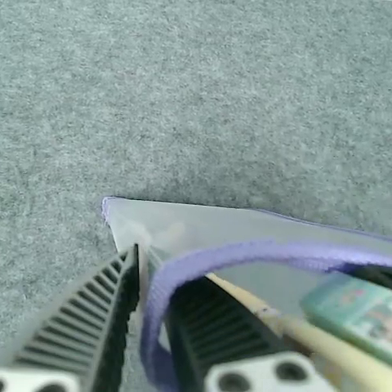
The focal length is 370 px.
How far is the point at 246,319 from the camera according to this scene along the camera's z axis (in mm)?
94

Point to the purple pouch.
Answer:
(253, 237)

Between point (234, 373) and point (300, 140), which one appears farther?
point (300, 140)

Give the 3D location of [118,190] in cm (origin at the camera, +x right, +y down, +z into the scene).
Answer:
(-6.4, -0.5, 30.0)

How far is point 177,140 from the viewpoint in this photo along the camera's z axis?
1.073ft

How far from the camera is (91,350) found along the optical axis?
8.1 cm

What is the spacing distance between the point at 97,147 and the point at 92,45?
10.4 cm

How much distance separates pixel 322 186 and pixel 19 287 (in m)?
0.267

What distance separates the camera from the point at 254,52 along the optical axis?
1.240ft

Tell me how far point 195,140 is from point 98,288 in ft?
0.786

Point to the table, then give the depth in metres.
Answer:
(155, 99), 0.335 metres

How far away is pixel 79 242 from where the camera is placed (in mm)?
279

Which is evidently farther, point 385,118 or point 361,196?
point 385,118

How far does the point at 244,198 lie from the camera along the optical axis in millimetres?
323

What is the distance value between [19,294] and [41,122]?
0.140 meters

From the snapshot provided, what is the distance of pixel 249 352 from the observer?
0.082 metres

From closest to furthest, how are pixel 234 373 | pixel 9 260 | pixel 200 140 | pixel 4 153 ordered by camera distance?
pixel 234 373, pixel 9 260, pixel 4 153, pixel 200 140

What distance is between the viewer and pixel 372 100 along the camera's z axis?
0.391 metres

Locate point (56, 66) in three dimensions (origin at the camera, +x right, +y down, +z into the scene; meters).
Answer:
(-0.125, -0.116, 0.322)
